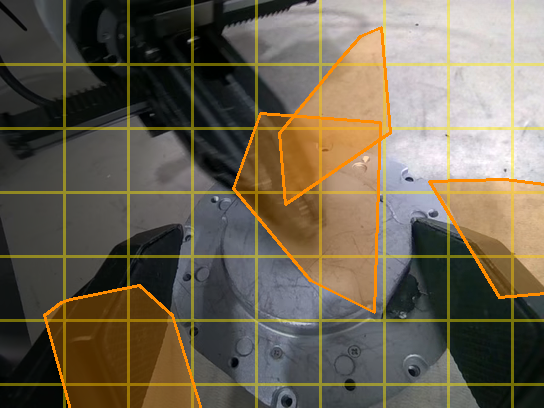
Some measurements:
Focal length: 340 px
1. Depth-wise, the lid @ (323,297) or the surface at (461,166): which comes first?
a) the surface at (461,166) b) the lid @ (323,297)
b)
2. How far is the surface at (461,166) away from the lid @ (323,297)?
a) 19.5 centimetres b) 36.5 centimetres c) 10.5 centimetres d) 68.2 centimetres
c)
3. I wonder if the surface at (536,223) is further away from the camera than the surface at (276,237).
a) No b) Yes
b)
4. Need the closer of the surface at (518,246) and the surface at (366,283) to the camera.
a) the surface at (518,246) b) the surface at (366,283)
b)
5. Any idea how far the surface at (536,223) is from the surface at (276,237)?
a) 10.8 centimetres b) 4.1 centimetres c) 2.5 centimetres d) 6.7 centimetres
a)
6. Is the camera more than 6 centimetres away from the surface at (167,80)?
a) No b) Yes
b)
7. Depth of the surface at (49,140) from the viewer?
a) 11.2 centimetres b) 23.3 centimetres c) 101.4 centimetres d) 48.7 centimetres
a)
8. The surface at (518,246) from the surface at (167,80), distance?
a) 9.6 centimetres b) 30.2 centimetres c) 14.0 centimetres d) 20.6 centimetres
c)
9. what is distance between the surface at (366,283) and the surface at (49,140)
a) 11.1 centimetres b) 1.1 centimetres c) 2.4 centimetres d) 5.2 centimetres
a)
